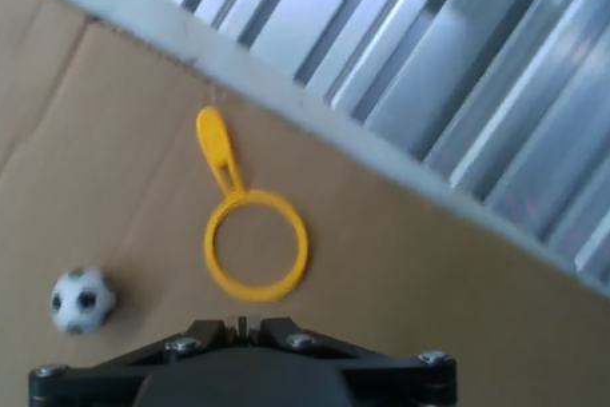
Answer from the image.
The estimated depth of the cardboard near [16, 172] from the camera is 37 centimetres.
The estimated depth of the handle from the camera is 35 centimetres.
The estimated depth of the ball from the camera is 33 centimetres.
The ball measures 3 centimetres across.
